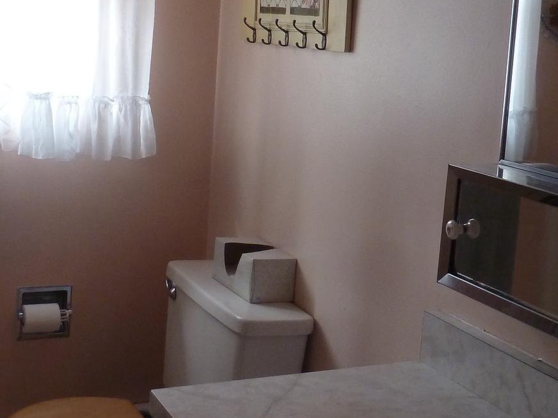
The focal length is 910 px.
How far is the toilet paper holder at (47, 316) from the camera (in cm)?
261.7
